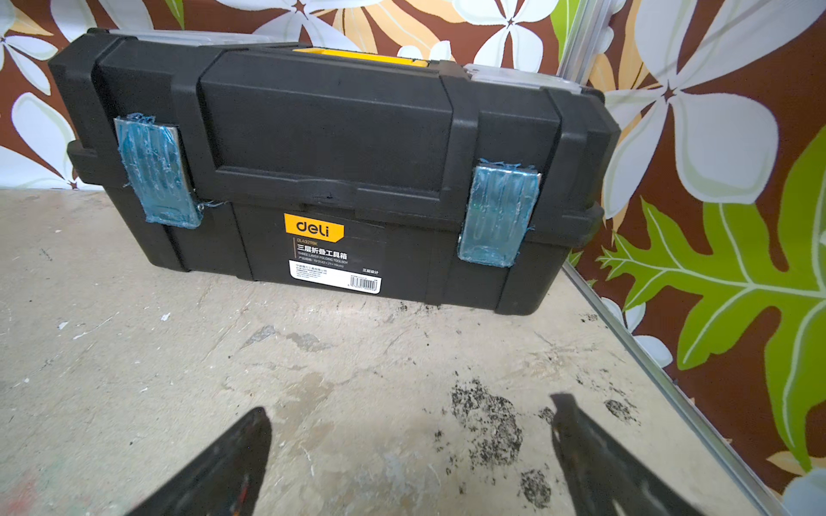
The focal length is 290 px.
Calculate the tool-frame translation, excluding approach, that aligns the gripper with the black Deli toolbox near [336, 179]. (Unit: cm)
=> Left 5.8 cm, up 4.0 cm
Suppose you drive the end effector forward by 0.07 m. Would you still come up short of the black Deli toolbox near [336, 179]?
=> Yes
